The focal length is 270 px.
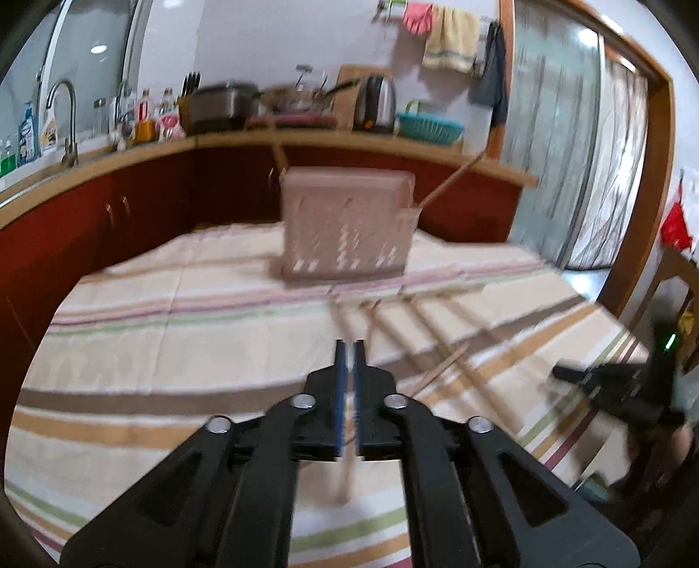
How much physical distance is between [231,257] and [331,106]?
0.994 m

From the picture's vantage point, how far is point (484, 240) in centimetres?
75.9

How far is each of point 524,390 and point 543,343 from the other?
0.106m

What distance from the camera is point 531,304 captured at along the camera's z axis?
380 mm

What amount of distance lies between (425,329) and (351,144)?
0.580m

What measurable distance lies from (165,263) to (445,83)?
1300mm

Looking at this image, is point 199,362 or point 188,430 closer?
point 188,430

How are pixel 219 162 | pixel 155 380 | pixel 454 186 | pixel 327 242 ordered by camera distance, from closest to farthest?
pixel 155 380, pixel 327 242, pixel 454 186, pixel 219 162

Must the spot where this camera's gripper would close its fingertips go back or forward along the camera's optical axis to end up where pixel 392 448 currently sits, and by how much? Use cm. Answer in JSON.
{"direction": "back", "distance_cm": 6.6}

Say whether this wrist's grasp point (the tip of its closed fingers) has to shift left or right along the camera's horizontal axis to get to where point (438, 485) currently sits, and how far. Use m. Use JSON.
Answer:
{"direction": "right", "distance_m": 0.019}

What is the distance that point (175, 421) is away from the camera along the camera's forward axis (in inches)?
6.77

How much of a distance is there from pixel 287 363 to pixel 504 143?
1.584 metres

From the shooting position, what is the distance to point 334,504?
0.463 feet

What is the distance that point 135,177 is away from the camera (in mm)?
537

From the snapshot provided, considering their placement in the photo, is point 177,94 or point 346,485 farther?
point 177,94

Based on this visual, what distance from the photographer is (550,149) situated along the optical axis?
1122 mm

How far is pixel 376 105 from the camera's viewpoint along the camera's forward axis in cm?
73.9

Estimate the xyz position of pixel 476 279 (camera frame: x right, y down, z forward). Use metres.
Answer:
(0.216, -0.005, 0.428)

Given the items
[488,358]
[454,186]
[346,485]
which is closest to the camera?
[346,485]

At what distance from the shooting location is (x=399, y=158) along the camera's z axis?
2.239ft

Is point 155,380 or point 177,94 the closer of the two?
point 155,380

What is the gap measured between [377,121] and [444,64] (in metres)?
0.516

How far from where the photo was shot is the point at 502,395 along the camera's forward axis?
23.1 cm

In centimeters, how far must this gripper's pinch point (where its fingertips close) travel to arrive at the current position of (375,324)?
18.3

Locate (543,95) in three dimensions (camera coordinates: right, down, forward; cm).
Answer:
(112.1, -108.7, 96.9)

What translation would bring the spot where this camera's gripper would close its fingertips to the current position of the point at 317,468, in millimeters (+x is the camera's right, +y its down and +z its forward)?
(-25, 104, 35)

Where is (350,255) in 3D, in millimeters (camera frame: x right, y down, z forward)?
(0, -35, 352)
